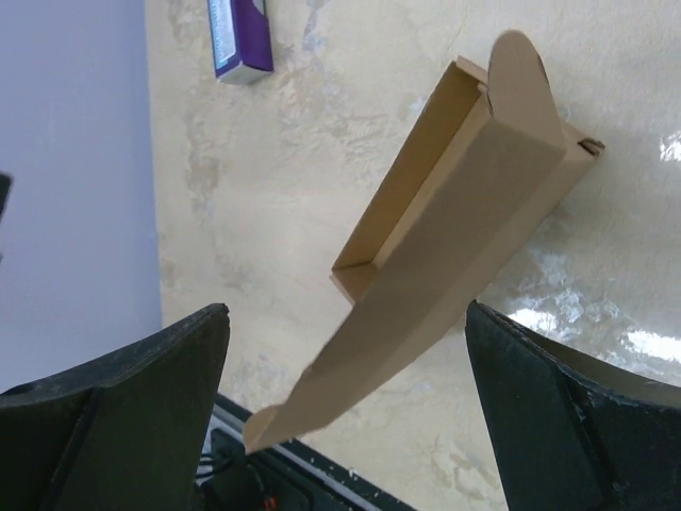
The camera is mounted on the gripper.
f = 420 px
The image puts the cardboard near [487, 160] at a depth of 116 millimetres.
Relative to the gripper, the box near [239, 27] is on the left.
The remaining forward travel before the fingers are even with the box near [239, 27] is 346 millimetres.
The side of the gripper that the cardboard near [487, 160] is on is the right.
